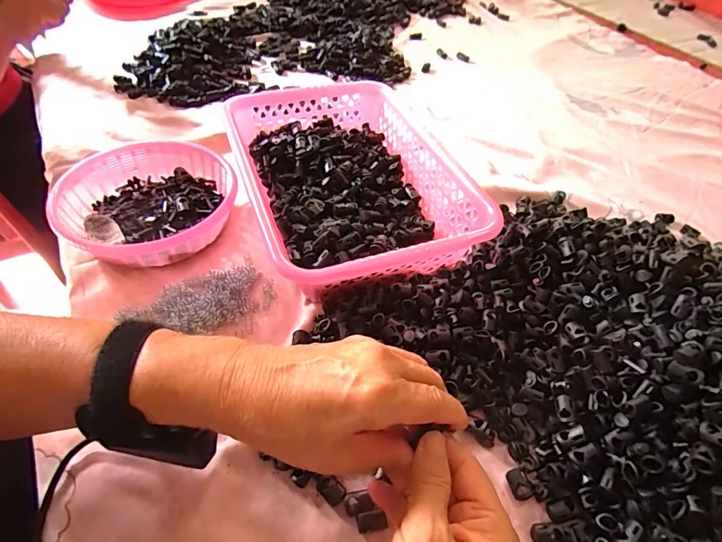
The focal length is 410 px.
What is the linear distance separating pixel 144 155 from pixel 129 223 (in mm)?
92

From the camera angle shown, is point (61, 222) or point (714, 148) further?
point (714, 148)

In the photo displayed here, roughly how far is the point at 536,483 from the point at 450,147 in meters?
0.434

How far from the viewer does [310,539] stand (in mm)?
267

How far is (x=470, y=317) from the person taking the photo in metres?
0.366

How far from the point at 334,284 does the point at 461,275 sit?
13.4cm

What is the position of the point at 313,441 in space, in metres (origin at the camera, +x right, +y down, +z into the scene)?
(-0.025, 0.090, 0.217)

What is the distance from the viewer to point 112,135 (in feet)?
1.791

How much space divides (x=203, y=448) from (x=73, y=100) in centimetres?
59.1

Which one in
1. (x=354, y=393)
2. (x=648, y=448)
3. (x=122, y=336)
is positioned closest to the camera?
(x=354, y=393)

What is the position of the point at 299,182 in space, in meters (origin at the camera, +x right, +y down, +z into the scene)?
(-0.069, -0.099, 0.458)

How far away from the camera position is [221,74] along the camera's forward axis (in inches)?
25.70

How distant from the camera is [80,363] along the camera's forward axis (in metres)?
0.222

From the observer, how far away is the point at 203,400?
21.7 centimetres

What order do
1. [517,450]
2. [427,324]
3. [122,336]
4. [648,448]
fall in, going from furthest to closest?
[427,324] → [517,450] → [648,448] → [122,336]

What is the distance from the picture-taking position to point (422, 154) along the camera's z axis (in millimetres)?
471

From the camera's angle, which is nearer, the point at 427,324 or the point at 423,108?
the point at 427,324

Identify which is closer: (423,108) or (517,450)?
(517,450)

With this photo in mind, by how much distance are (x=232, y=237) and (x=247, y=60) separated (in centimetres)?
43.1

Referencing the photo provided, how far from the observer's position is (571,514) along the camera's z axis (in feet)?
0.915

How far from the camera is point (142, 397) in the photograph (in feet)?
0.710

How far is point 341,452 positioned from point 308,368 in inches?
1.89

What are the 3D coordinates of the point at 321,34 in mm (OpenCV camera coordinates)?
(-76, -463, 792)
